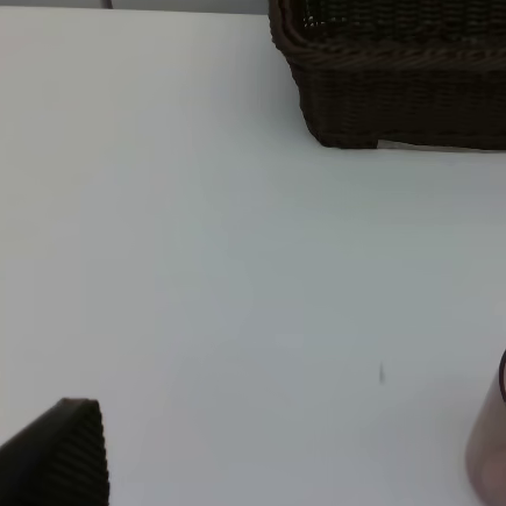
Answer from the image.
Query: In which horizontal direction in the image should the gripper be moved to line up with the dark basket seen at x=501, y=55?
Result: right
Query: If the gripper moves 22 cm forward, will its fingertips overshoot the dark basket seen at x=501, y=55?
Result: no
